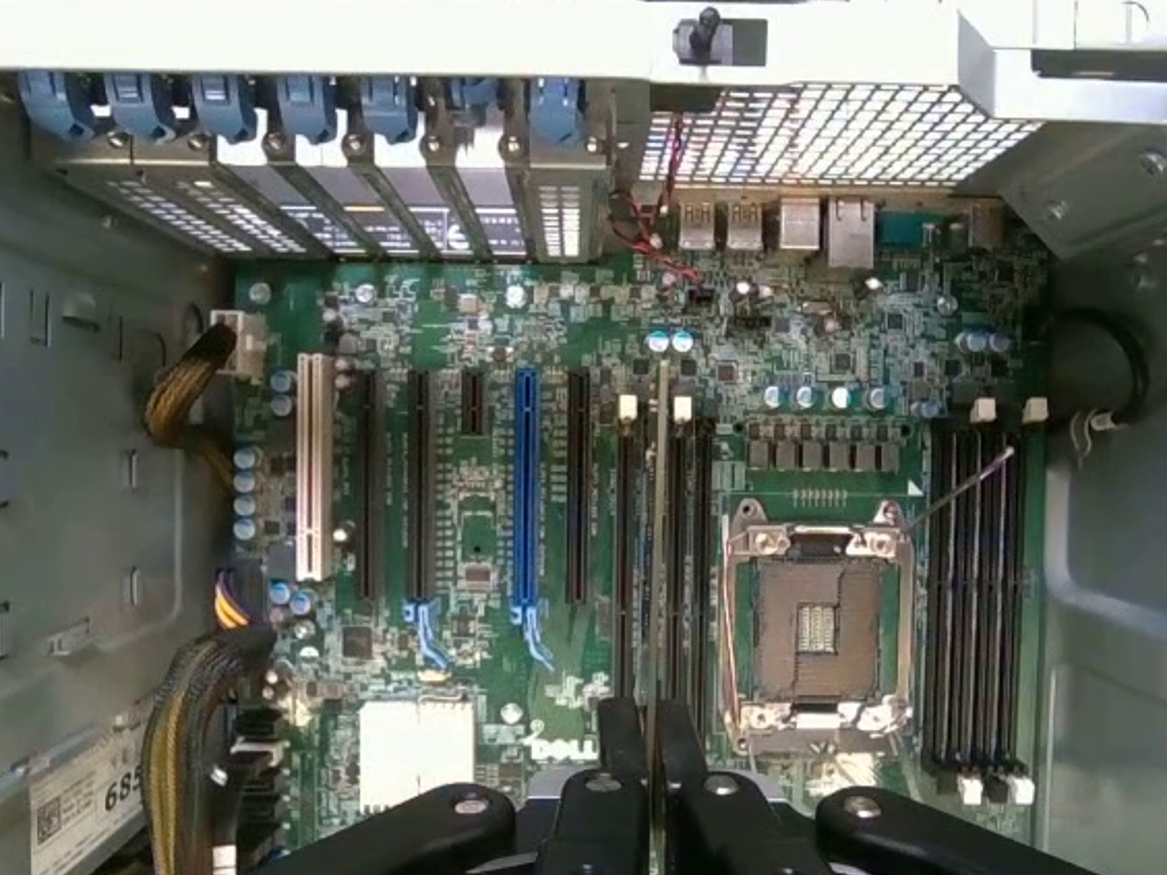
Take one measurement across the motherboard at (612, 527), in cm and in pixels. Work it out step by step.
Actual size ~ 31.7 cm
Endpoints: (234, 531), (1039, 524)
Size in pixels = sqrt((1039 - 234)**2 + (531 - 524)**2) = 805 px
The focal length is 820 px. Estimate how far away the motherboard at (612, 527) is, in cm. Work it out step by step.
Distance = focal length * actual size / size in pixels = 820 * 31.7 / 805 = 32.3 cm
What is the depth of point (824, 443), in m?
0.32
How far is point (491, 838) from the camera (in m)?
0.10
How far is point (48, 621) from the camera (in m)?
0.22
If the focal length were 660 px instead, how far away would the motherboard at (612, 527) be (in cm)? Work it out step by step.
Distance = focal length * actual size / size in pixels = 660 * 31.7 / 805 = 26.0 cm
